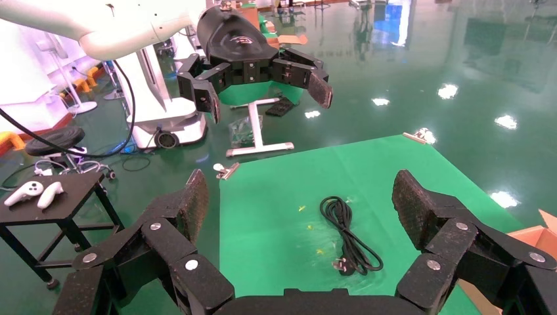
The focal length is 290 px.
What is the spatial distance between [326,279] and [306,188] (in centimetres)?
25.0

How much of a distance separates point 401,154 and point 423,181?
0.413 ft

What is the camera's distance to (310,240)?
1.876ft

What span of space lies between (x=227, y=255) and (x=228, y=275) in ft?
0.145

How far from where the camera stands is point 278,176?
75.5cm

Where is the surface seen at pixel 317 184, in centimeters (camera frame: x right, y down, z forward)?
(9.3, 6.0, 71.5)

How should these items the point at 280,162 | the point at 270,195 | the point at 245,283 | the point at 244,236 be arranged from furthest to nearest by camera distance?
the point at 280,162
the point at 270,195
the point at 244,236
the point at 245,283

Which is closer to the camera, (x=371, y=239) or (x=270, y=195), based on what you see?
(x=371, y=239)

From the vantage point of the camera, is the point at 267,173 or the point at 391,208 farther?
the point at 267,173

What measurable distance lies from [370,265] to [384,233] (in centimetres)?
9.3

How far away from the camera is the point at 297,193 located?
0.693m

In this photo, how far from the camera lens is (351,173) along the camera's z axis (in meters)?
0.745

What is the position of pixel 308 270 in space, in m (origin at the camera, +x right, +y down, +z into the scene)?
(0.051, 0.198, 0.517)

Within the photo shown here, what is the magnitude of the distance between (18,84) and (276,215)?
2.911 m

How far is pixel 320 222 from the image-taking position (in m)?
0.612

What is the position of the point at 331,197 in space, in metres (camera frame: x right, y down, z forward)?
(0.118, 0.084, 0.662)

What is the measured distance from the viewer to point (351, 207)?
640 mm

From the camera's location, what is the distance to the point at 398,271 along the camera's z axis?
504mm

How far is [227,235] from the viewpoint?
23.50 inches

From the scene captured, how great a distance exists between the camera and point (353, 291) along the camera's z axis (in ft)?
1.566

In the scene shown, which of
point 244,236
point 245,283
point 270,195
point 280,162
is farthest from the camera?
point 280,162

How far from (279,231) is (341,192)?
7.34 inches

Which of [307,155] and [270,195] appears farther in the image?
[307,155]
